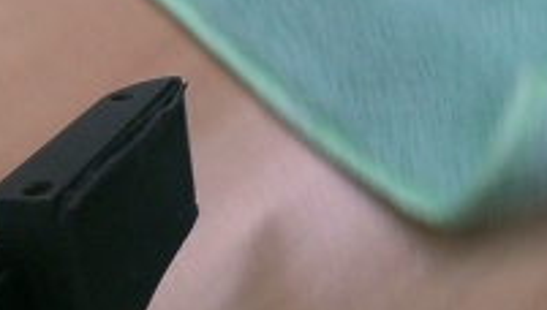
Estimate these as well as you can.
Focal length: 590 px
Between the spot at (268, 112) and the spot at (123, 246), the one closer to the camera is the spot at (123, 246).
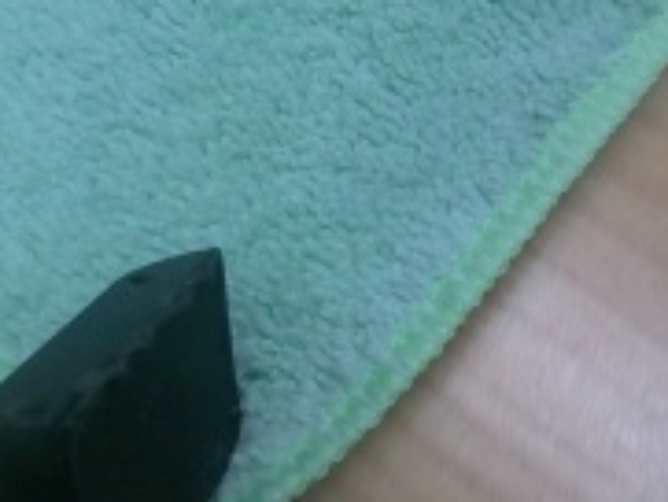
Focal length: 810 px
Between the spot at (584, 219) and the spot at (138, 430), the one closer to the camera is the spot at (138, 430).
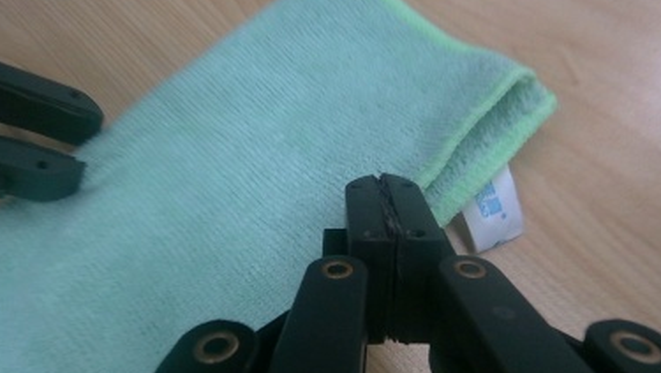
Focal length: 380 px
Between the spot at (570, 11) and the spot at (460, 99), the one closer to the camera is the spot at (460, 99).
